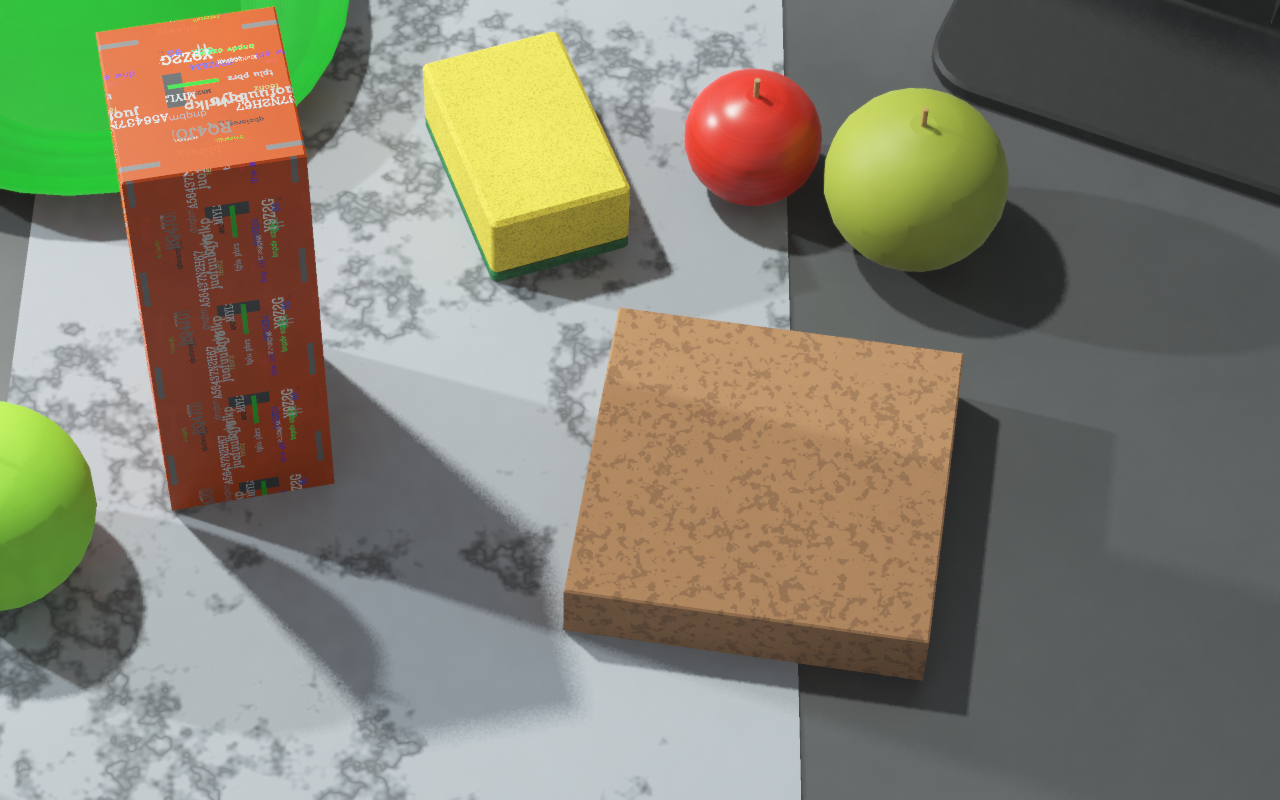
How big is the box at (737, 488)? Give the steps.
Real span ~ 14.5 cm
Endpoints: (588, 467), (943, 517)
Apparent span = sqrt((943 - 588)**2 + (517 - 467)**2) = 359 px
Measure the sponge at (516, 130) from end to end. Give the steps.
Real span ~ 10.3 cm
Endpoints: (482, 50), (572, 261)
Apparent span = sqrt((572 - 482)**2 + (261 - 50)**2) = 229 px
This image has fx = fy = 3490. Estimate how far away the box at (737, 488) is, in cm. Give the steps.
Depth = focal length * real span / apparent span = 3490 * 14.5 / 359 = 141.0 cm
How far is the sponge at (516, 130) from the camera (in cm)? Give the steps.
Depth = focal length * real span / apparent span = 3490 * 10.3 / 229 = 157.0 cm
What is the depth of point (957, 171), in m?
1.46
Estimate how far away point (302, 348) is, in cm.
136.2
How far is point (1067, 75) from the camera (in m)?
1.57
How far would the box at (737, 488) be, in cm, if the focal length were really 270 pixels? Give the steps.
Depth = focal length * real span / apparent span = 270 * 14.5 / 359 = 10.9 cm
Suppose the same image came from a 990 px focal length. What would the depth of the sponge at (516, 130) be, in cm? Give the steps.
Depth = focal length * real span / apparent span = 990 * 10.3 / 229 = 44.5 cm
